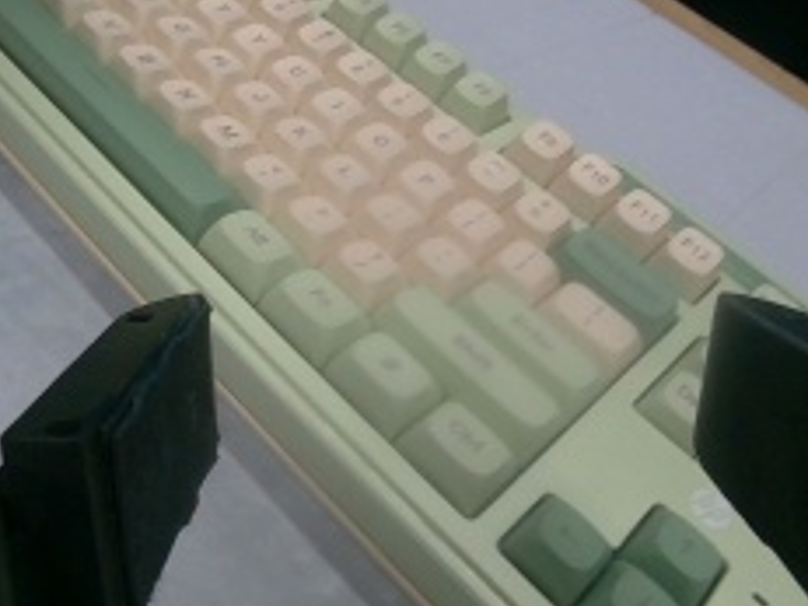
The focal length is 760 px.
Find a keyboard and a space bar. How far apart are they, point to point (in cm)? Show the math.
Keyboard: pixel (456, 278), depth: about 19.5 cm
Space bar: pixel (173, 176), depth: about 19.2 cm
Difference across the image: about 7.6 cm
Depth difference = 19.5 - 19.2 = 0.3 cm
Straight-line distance = sqrt(difference across the image^2 + depth difference^2) = sqrt(7.6^2 + 0.3^2) = 7.6 cm
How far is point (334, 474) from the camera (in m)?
0.17
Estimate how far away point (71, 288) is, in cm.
19.5
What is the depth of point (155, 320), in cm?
9.1
